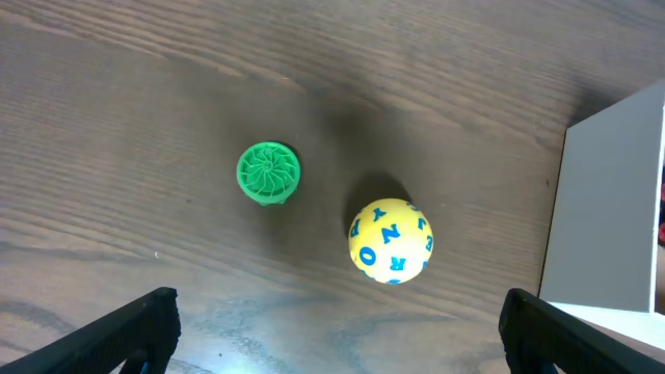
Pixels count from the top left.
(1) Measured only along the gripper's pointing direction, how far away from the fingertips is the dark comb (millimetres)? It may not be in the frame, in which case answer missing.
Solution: missing
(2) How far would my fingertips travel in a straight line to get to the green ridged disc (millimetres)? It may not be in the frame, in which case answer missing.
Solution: Roughly 194 millimetres
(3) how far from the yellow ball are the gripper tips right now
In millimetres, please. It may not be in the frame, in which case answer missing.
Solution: Roughly 149 millimetres
